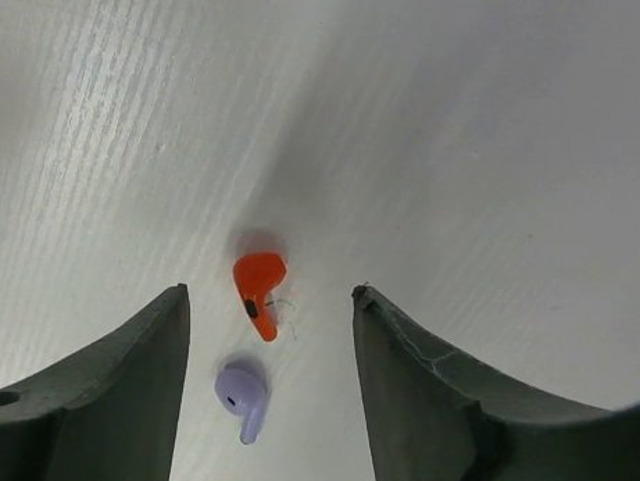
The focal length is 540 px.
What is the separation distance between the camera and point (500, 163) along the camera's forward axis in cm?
16.1

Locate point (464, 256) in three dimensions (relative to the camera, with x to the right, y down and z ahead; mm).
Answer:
(45, 5, 173)

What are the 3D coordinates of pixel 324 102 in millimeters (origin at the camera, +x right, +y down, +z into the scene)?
(1, -39, 152)

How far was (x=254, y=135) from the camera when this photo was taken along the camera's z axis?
0.15 meters

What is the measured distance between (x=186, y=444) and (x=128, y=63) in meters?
0.14

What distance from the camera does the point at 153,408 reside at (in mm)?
101

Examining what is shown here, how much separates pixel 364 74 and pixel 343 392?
0.11 m

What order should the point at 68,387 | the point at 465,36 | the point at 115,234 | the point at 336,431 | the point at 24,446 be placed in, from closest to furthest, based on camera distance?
the point at 24,446 → the point at 68,387 → the point at 465,36 → the point at 115,234 → the point at 336,431

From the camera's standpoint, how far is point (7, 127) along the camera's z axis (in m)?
0.15

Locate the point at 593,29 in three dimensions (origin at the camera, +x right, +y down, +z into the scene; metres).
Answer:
(0.072, -0.055, 0.147)

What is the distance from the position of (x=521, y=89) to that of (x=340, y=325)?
0.09 meters

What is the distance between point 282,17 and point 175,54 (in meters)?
0.03

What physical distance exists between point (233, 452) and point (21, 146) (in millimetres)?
131

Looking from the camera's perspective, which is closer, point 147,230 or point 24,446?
point 24,446

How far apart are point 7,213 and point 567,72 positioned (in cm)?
16.9

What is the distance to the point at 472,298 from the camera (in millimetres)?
179

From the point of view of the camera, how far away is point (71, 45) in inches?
5.65

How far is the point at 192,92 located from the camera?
15.0 centimetres

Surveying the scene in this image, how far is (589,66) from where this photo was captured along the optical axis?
0.15 m

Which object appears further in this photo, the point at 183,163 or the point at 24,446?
the point at 183,163

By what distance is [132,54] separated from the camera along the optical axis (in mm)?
145

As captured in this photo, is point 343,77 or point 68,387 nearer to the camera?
point 68,387

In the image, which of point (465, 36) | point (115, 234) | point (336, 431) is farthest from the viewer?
point (336, 431)
